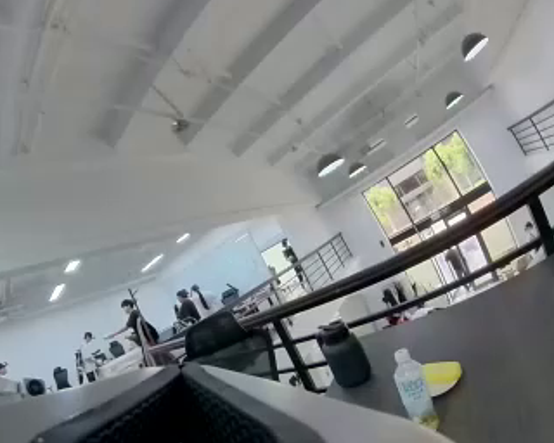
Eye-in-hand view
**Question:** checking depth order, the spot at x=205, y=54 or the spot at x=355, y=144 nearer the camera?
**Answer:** The spot at x=205, y=54.

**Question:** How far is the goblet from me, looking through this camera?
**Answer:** Goblet not found.

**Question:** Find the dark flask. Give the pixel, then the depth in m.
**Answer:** x=340, y=355, 0.81 m

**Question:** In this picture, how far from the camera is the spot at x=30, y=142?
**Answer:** 1.65 m.

